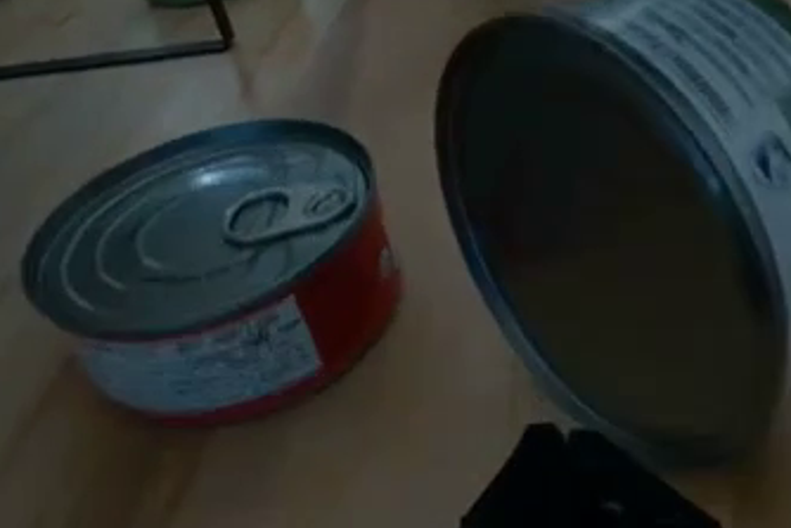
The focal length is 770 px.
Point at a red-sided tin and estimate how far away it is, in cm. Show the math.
Pixel: (221, 259)
Edges: (77, 341), (378, 203)
Span in pixels = sqrt((378 - 77)^2 + (341 - 203)^2) = 331 px
Actual span ≈ 7.1 cm
Depth = focal length * actual span / span in pixels = 770 * 7.1 / 331 = 16.5 cm
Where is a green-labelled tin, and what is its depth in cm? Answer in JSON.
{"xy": [697, 202], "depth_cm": 10.0}
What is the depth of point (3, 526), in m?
0.162
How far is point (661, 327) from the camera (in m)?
0.120
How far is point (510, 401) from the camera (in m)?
0.170
